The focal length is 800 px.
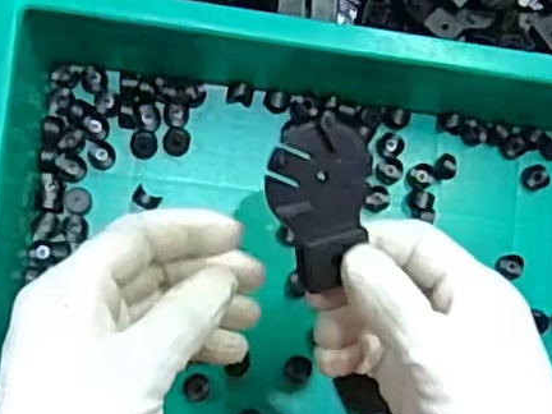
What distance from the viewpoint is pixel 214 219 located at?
302 mm

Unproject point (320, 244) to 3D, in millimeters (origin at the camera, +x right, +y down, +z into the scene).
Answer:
(17, 14, 300)

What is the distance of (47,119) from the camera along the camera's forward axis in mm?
415

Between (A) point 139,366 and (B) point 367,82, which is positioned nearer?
(A) point 139,366

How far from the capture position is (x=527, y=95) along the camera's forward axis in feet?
1.479

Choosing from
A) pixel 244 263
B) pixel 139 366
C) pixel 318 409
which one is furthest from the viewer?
pixel 318 409

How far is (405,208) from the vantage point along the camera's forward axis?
1.452 feet

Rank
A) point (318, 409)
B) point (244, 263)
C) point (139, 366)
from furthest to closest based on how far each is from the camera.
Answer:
point (318, 409) > point (244, 263) > point (139, 366)

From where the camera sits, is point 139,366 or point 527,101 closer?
point 139,366

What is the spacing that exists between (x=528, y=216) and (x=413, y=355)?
19.9 centimetres

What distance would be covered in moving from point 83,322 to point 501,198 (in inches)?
10.46

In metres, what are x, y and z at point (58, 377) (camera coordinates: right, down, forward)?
(-0.073, 0.057, 0.268)

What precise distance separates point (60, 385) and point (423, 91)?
0.273m

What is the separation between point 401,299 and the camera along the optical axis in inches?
11.61

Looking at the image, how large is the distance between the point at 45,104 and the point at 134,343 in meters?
0.185

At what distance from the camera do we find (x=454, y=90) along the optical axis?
0.459 metres

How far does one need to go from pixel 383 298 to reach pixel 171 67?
20.6 cm

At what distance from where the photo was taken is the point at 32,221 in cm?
40.8

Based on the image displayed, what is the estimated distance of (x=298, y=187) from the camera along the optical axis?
11.64 inches

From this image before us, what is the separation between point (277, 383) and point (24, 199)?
0.161 m

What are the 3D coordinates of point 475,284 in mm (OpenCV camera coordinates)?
(77, 30, 306)

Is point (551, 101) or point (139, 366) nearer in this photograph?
point (139, 366)

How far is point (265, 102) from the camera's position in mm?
437
